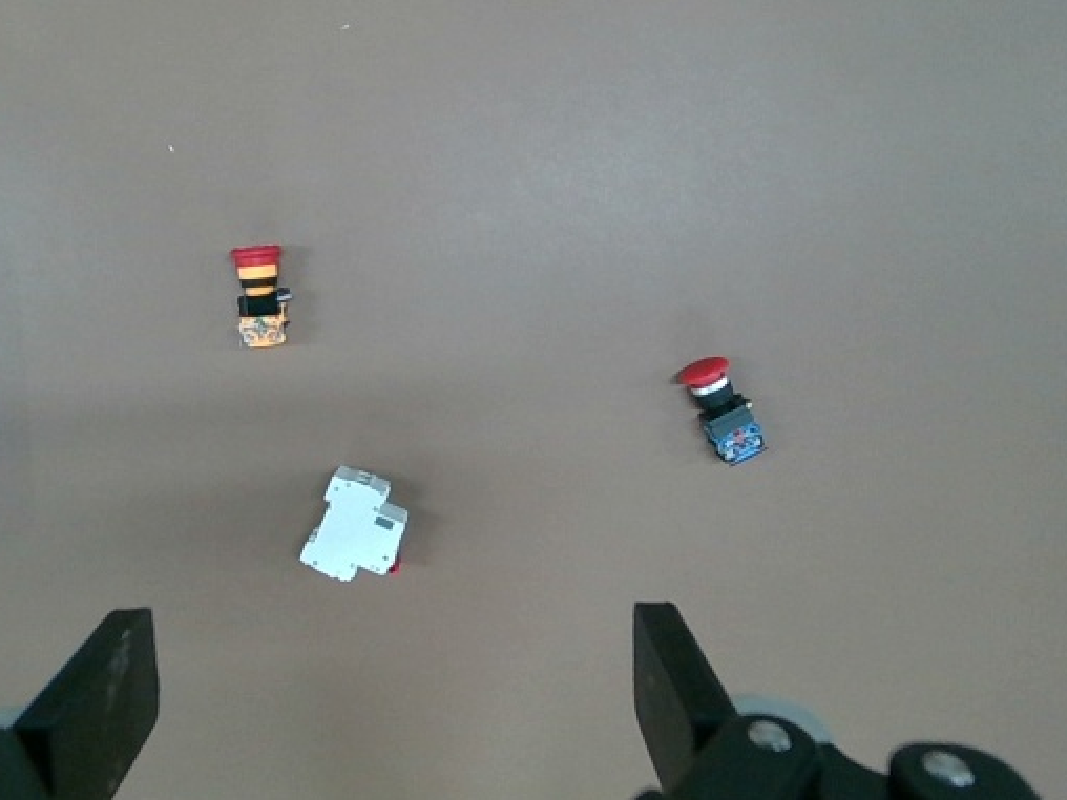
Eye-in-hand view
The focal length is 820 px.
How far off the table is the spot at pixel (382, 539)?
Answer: 0.034 m
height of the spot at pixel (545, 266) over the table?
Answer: 0.000 m
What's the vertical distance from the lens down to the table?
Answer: 0.641 m
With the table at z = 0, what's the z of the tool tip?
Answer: 0.483 m
